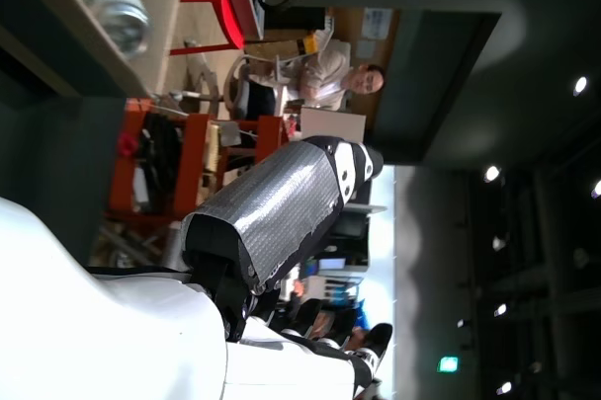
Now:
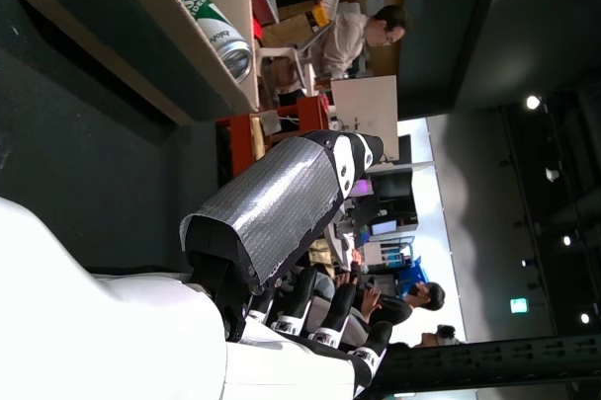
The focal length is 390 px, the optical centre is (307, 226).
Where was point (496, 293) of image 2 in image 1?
[430, 348]
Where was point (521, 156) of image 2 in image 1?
[475, 221]
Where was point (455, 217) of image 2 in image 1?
[405, 267]
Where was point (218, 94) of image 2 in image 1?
[102, 65]
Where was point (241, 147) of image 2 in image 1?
[194, 153]
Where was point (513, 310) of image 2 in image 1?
[443, 368]
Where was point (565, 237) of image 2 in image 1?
[502, 305]
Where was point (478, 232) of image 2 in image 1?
[424, 286]
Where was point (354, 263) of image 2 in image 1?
[293, 293]
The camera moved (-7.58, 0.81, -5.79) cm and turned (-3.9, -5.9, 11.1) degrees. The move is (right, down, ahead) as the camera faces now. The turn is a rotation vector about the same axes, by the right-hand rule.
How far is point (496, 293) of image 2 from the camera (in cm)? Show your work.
Same point in image 1: (430, 348)
Lens distortion: small
Corrected for the turn = (430, 348) rotated by (3.9, 5.9, -11.1) degrees = (493, 294)
Disparity in x = 493 - 496 = -3 px, too small to triangulate
Depth ≈ 528.3 cm
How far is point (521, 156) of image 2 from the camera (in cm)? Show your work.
Same point in image 1: (475, 221)
Lens distortion: small
Corrected for the turn = (475, 221) rotated by (3.9, 5.9, -11.1) degrees = (519, 155)
Disparity in x = 519 - 521 = -2 px, too small to triangulate
Depth ≈ 543.9 cm
